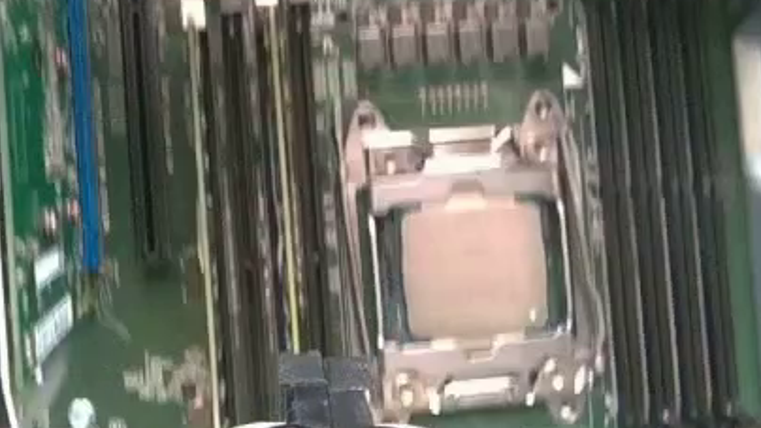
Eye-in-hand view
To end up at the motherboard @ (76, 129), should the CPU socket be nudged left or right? left
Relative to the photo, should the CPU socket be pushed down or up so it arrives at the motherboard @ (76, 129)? up
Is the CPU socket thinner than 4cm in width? nope
